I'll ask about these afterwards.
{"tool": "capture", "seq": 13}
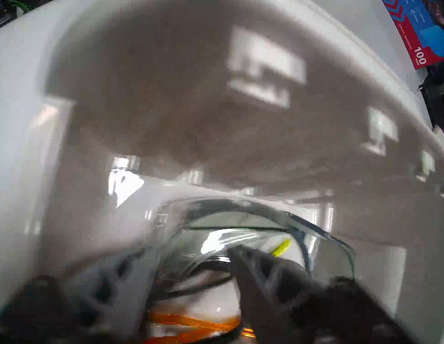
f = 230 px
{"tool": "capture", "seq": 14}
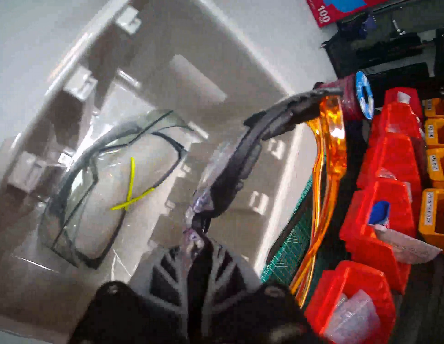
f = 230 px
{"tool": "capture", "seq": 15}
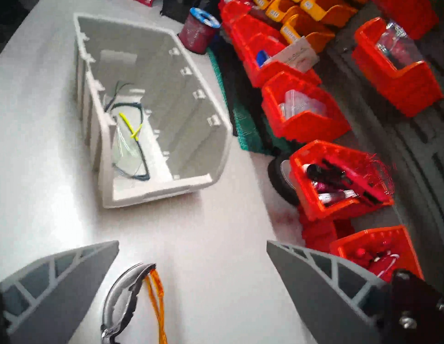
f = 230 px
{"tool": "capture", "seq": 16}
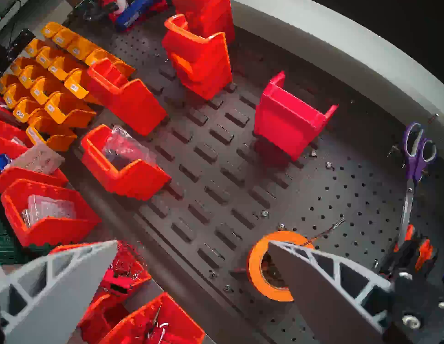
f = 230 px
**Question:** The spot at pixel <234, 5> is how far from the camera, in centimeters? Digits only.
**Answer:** 72.1

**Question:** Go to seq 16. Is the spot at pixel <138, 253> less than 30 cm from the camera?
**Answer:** no

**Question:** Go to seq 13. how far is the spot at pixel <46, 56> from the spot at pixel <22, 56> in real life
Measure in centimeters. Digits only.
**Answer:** 1.6

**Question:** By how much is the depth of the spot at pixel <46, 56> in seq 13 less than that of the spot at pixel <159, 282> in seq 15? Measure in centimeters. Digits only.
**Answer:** 11.7

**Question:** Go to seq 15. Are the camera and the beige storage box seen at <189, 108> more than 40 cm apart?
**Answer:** no

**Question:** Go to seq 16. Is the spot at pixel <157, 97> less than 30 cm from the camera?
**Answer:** no

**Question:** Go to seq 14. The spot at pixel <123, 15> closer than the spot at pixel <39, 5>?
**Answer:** yes

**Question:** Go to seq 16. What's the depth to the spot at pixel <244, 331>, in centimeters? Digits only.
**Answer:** 37.6

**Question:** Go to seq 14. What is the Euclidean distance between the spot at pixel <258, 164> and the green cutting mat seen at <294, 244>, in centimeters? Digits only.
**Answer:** 25.7

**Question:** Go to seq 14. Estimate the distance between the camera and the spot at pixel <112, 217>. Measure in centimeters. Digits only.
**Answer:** 19.8

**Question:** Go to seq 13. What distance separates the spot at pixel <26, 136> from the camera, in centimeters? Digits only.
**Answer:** 11.2

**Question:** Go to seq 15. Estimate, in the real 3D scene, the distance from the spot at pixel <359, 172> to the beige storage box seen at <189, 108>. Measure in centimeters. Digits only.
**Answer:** 30.7

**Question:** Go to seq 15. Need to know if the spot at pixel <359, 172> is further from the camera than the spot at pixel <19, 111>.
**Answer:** yes

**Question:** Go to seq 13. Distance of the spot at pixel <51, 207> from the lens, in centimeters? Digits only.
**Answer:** 11.5

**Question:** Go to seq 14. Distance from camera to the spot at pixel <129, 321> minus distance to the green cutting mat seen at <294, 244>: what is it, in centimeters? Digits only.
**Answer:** -31.7

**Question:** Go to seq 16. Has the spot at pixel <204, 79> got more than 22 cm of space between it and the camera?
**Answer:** yes

